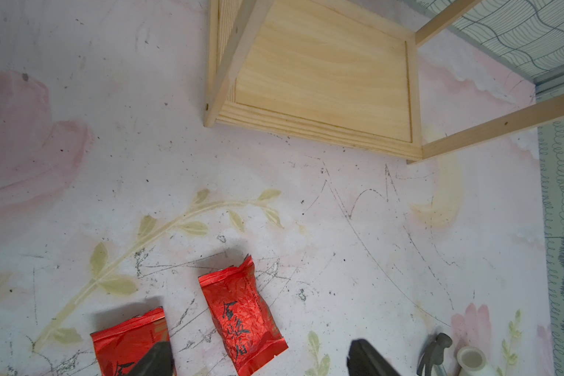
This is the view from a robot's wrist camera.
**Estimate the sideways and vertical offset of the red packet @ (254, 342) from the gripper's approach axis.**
left 6 mm / down 114 mm

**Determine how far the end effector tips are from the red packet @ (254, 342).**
approximately 147 mm

